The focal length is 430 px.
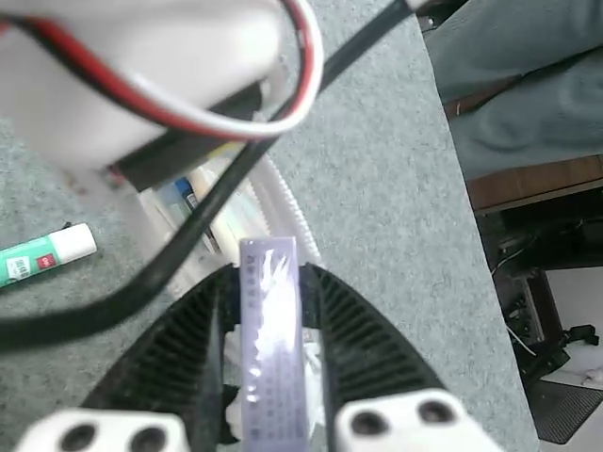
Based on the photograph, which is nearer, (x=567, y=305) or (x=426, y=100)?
(x=426, y=100)

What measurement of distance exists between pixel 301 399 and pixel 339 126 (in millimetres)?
301

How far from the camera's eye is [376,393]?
3.33 inches

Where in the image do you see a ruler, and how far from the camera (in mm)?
[271,358], 122 mm

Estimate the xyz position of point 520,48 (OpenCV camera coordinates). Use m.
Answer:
(0.380, -0.294, 0.723)

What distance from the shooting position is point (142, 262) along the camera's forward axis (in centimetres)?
27.8

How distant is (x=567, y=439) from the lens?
1085 mm

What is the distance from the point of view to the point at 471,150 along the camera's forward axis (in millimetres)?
870

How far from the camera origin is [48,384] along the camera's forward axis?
0.240 m

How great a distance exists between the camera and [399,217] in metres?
0.405

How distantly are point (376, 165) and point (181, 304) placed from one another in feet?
1.040

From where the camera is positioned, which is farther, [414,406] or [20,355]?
[20,355]

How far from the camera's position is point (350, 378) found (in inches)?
3.52

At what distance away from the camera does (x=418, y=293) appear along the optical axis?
400 mm

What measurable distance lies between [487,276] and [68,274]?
1.299ft

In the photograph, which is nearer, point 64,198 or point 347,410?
point 347,410

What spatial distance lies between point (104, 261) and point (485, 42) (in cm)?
76.8

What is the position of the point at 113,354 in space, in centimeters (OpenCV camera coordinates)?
(-11.0, 8.0, 25.9)
